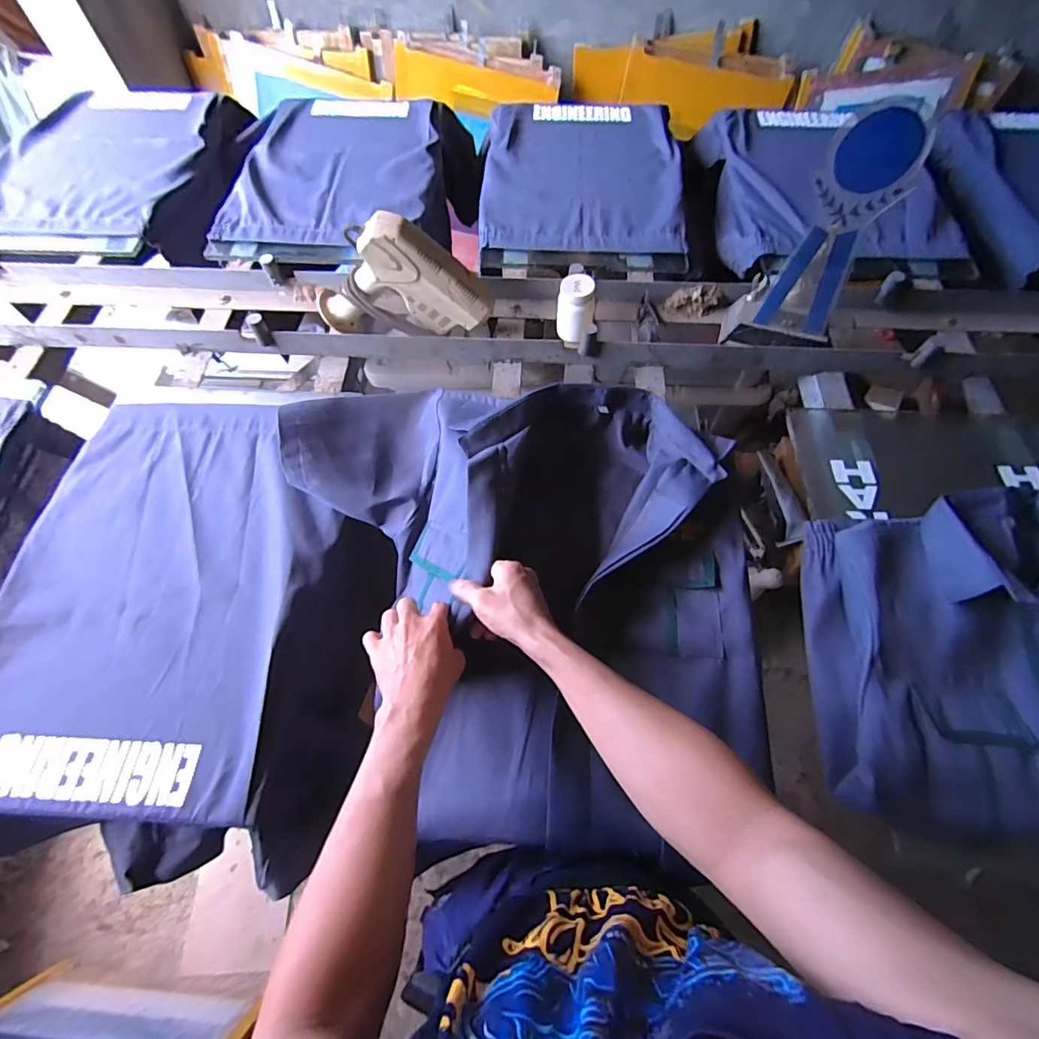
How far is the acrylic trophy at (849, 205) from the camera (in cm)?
68.9
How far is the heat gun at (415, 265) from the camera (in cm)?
78.5
